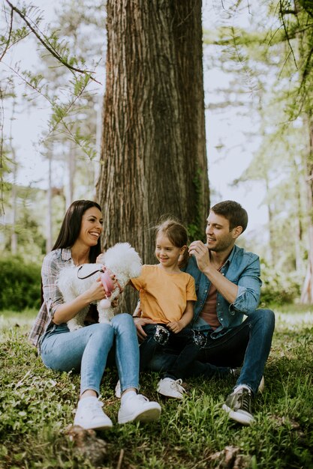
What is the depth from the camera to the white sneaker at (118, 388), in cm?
324.0
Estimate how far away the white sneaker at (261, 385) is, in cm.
348.0
